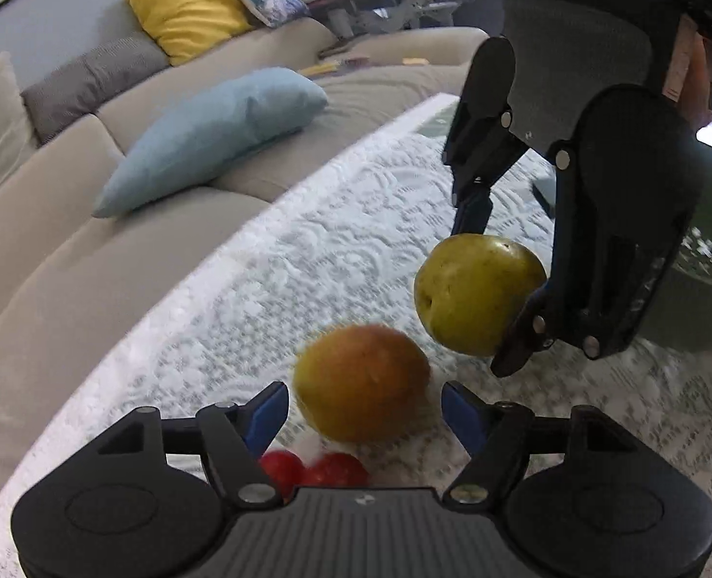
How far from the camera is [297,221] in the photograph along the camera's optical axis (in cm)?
37.2

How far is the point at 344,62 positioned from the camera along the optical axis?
94.0 centimetres

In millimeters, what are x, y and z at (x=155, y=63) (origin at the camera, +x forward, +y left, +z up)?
(859, 643, 727)

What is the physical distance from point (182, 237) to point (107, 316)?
145 mm

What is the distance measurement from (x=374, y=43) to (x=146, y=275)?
1115mm

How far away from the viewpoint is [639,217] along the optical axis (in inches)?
2.92

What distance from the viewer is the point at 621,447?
6.5 cm

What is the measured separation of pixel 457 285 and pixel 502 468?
89 mm

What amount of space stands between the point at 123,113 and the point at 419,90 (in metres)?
0.838

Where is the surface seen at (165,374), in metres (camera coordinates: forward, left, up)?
(0.261, 0.156, -0.069)

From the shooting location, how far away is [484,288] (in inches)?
5.51

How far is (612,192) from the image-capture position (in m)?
0.083

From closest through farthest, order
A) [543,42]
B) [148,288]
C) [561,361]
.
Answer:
[543,42] < [561,361] < [148,288]

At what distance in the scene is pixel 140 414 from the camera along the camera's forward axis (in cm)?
8.5

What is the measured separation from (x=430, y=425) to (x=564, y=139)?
148mm

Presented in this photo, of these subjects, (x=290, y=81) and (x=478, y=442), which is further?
(x=290, y=81)

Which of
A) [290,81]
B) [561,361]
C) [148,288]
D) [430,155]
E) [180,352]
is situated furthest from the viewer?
[290,81]

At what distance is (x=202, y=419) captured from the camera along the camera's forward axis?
0.295ft

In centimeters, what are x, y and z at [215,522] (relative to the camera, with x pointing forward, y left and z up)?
(4.9, 2.4, -4.0)

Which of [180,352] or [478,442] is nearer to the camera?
[478,442]

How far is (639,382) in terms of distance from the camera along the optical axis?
6.00 inches

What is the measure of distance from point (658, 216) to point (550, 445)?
69 millimetres

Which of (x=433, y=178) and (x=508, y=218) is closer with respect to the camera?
(x=508, y=218)
